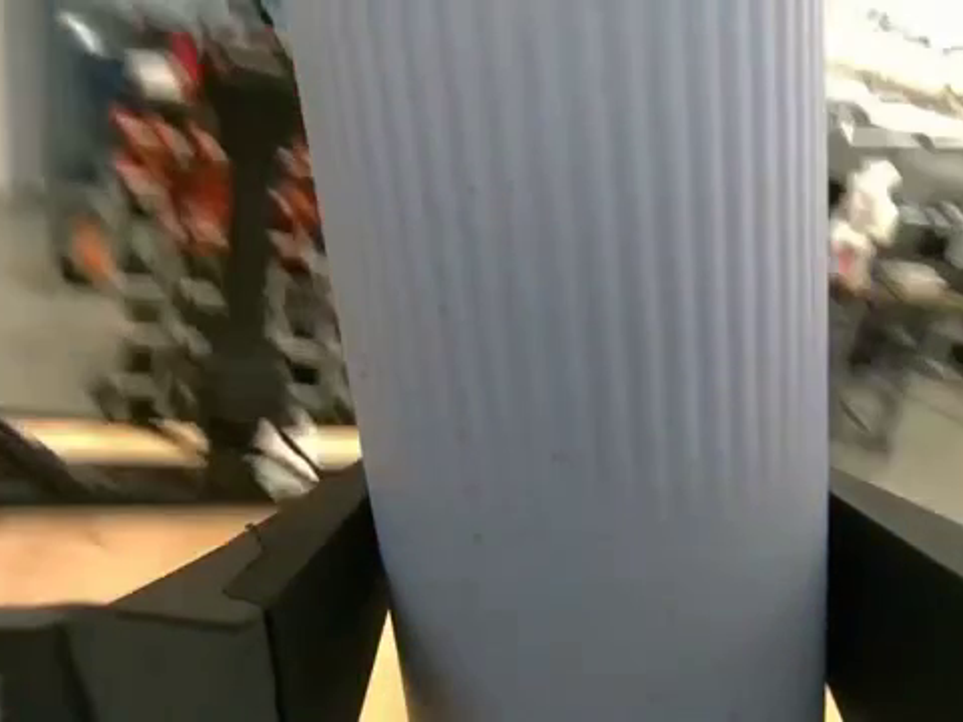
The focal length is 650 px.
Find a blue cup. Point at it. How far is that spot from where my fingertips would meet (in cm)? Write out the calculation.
Where the fingertips would meet: pixel (583, 475), depth ≈ 10.9 cm
Blue cup: pixel (576, 343), depth ≈ 6.1 cm
Ahead = object depth - fingertip depth = 6.1 - 10.9 = -4.8 cm
Right of the fingertips ≈ -0.5 cm
Down from the fingertips ≈ -2.0 cm
Distance = √(ahead² + right² + down²) = √((-4.8)² + (-0.5)² + (-2.0)²) = 5.2 cm
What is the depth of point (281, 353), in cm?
61.7
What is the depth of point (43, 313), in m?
3.305
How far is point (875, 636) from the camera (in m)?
0.076
